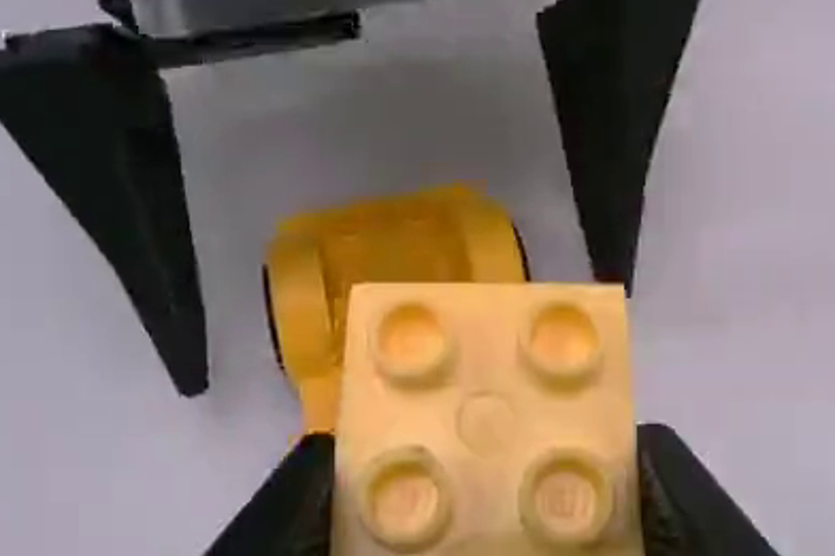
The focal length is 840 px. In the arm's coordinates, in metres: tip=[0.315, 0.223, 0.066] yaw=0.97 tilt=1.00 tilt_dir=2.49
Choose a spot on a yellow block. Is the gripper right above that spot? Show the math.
Yellow block: at (484, 514)
Where the gripper would land: (496, 477)
Error right in the image ≈ -0.002 m
Error up in the image ≈ -0.005 m
Image right, in the arm's axes = (cos(yaw), sin(yaw)) = (cos(0.97), sin(0.97)) = (0.565, 0.825)
Image up, in the arm's axes = (-sin(yaw), cos(yaw)) = (-0.825, 0.565)
Move = error right · image right + error up · image up = -0.002 · (0.565, 0.825) + (-0.005) · (-0.825, 0.565) = (0.003, -0.004) m
New position = tip + move = (0.315, 0.223) + (0.003, -0.004) = (0.318, 0.219) m
Distance to move = √(0.003² + (-0.004)²) = 0.005 m
Lined up (within 0.02 m)? 0.005 < 0.02, so yes
